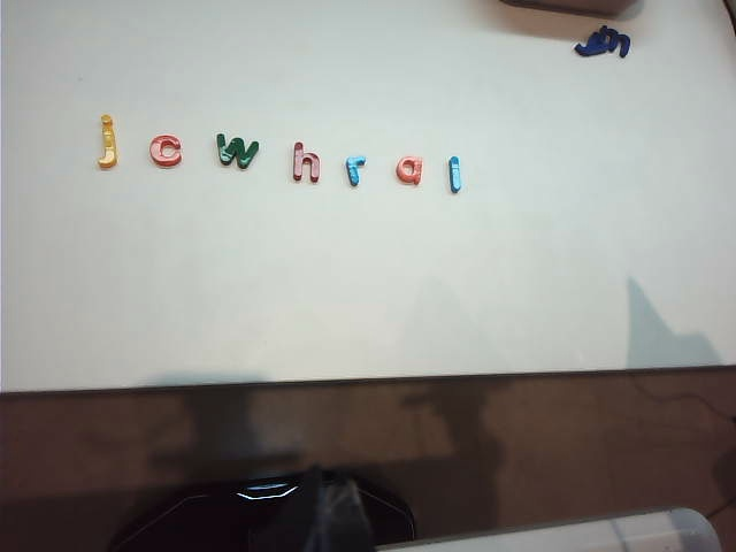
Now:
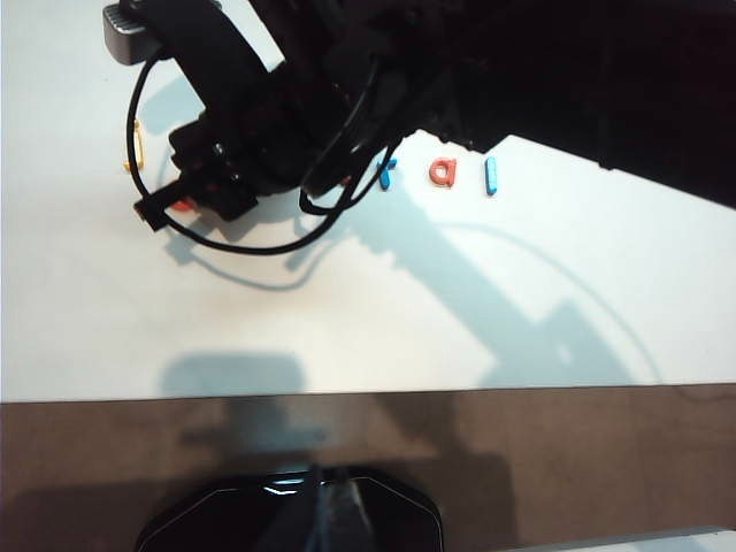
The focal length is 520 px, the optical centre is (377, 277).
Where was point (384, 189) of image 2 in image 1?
[354, 185]
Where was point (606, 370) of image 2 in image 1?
[567, 357]
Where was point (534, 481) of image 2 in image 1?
[505, 480]
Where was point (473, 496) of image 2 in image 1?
[445, 496]
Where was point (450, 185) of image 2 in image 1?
[416, 183]
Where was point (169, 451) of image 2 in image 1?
[138, 458]
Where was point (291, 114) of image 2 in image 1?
moved
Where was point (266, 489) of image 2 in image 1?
[239, 495]
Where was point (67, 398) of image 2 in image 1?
[37, 387]
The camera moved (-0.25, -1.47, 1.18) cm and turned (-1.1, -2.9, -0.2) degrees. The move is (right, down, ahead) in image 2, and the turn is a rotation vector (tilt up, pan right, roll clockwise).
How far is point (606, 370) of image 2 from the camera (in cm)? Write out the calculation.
Same point in image 1: (567, 357)
Lens distortion: small
With the camera's turn undone = (567, 357) rotated by (1.1, 2.9, 0.2) degrees = (597, 349)
Parallax in y = 349 - 370 = -21 px
Pixels from centre = 349 - 277 = 72 px
Depth = (focal length · move down - pixels from centre · move ahead) / parallax = (520 · (-1.47) - 72 · 1.18) / (-21) = (-764.4 - 84.96) / (-21) = -849.36 / (-21) = 40.4 cm
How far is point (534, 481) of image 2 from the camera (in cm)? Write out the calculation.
Same point in image 1: (505, 480)
Lens distortion: small
With the camera's turn undone = (505, 480) rotated by (1.1, 2.9, 0.2) degrees = (532, 472)
Parallax in y = 472 - 481 = -9 px, too small to triangulate
Depth by eye ≈ 112.3 cm
